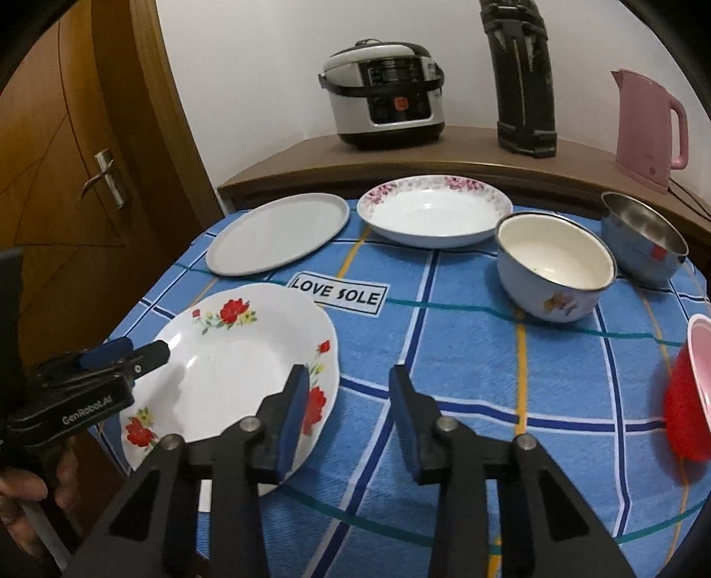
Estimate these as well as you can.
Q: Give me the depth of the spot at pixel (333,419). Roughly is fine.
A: I'd say 15 cm.
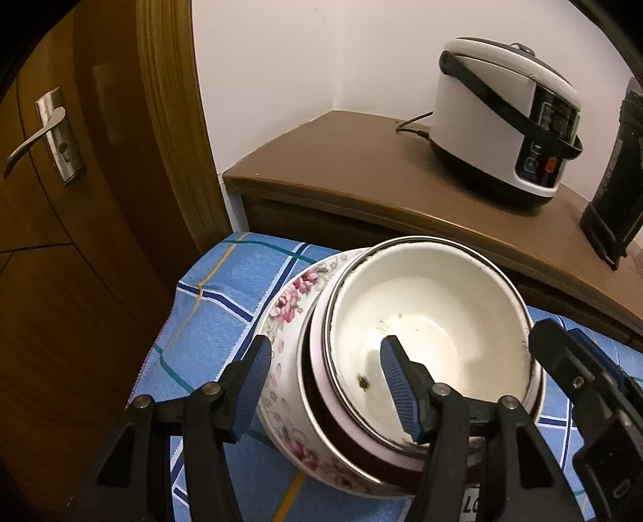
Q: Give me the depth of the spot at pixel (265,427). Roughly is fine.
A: I'd say 11 cm.
